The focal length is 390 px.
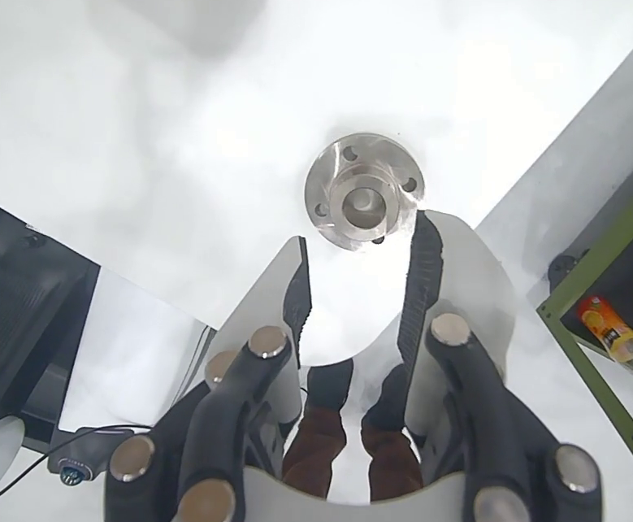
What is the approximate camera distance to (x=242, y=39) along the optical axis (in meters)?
0.164

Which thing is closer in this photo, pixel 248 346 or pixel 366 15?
pixel 248 346

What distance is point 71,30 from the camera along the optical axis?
17.3 cm

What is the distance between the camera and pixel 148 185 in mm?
200

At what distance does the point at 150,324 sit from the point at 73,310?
0.167 meters

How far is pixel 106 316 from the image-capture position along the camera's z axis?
0.592 metres

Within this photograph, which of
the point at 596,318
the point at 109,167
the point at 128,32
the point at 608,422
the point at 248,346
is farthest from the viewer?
the point at 608,422

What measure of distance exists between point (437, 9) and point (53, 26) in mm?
165

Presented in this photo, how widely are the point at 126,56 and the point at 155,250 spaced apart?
94 mm

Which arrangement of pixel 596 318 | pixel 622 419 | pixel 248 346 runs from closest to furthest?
pixel 248 346
pixel 622 419
pixel 596 318

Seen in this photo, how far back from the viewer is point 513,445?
0.207 feet

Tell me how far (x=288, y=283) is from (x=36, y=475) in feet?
6.107

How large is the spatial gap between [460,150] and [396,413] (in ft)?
3.013

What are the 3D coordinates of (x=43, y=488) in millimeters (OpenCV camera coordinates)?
(-1008, 838, 1507)

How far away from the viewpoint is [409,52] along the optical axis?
15.5 centimetres

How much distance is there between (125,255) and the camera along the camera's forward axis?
220 mm

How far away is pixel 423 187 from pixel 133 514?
15.0cm

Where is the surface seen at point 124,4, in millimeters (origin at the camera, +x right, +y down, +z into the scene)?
(-82, -108, 165)

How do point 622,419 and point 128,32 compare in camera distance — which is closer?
point 128,32

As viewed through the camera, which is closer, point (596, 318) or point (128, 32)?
point (128, 32)

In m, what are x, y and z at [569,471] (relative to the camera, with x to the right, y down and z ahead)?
(0.042, 0.036, 0.061)

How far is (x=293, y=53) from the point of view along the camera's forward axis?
16.3cm

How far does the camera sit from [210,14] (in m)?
0.162
